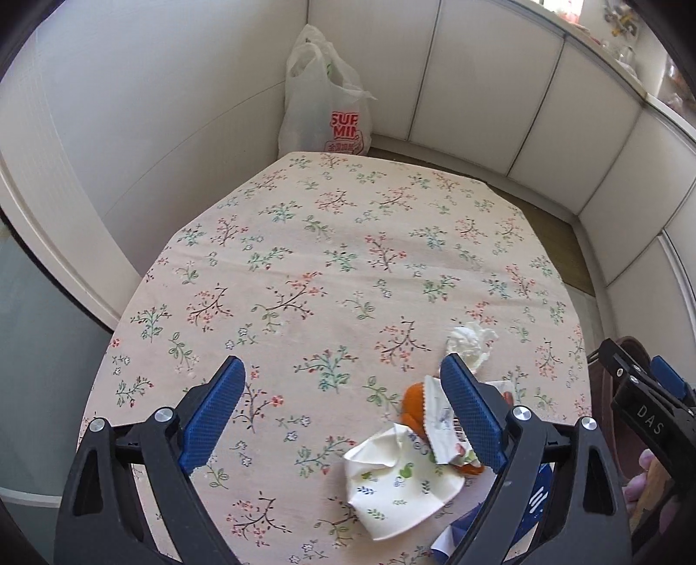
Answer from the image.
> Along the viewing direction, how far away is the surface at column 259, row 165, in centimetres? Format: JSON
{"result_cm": 69.5}
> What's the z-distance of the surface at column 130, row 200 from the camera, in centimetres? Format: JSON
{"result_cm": 31.4}
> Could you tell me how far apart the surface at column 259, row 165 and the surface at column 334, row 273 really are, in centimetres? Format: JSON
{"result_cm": 57.3}
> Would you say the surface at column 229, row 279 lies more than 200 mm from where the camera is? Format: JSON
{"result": true}
